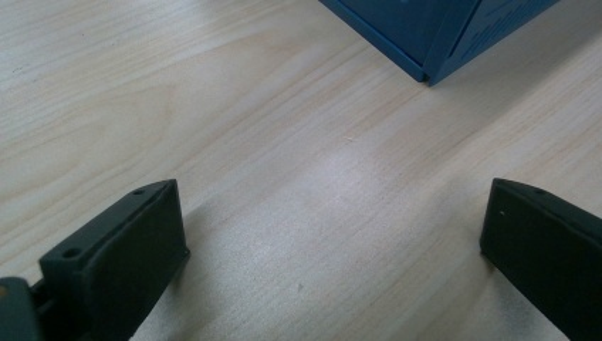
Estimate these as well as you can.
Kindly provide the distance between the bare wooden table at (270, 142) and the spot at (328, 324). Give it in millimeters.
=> My estimate is 66 mm.
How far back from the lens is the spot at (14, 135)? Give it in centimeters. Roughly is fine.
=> 12 cm, roughly.
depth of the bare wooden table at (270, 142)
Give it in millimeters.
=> The depth is 118 mm.
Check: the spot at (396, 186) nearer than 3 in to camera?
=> No.
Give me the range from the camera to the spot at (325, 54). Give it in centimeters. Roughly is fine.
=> Depth: 14 cm.
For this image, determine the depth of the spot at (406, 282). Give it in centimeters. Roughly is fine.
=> I'd say 10 cm.
